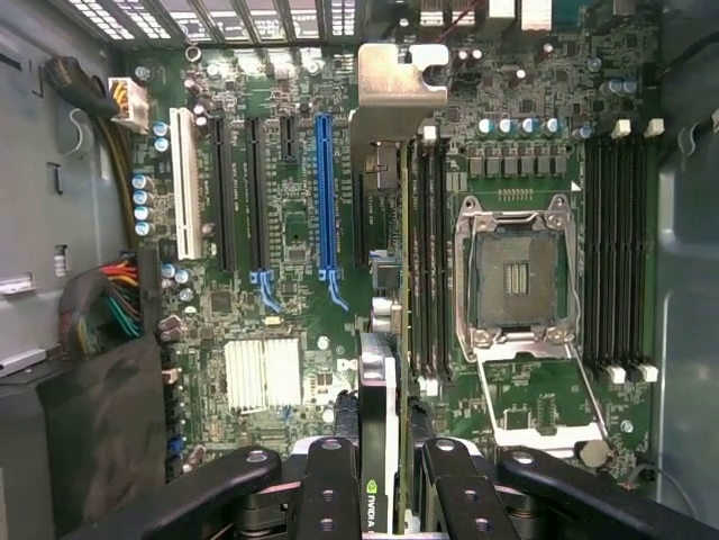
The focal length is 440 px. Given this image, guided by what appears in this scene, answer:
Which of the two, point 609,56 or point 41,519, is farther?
point 609,56

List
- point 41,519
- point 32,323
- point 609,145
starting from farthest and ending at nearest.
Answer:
1. point 609,145
2. point 32,323
3. point 41,519

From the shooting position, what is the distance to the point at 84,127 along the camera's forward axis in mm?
221

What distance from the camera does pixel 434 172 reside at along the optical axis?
269 mm

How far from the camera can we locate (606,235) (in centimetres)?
27.3

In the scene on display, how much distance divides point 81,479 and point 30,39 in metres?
0.19

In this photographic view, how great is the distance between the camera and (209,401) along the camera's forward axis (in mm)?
278

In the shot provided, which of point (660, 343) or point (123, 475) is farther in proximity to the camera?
point (660, 343)

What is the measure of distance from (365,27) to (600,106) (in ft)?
0.50

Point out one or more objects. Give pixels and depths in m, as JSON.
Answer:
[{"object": "empty processor socket", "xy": [522, 276], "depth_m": 0.277}, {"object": "gpu", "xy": [378, 377], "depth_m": 0.136}]

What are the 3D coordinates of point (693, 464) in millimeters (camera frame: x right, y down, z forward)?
(198, 111, 258)

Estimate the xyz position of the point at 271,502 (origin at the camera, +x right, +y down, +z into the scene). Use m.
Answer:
(-0.018, 0.047, 0.092)

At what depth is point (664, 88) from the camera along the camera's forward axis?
0.880 ft

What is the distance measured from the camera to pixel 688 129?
25.3cm

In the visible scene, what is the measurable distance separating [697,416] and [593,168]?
0.16 metres

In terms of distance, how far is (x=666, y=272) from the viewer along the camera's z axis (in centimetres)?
27.5

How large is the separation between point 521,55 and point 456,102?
0.162 ft

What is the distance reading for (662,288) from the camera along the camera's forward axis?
278 millimetres
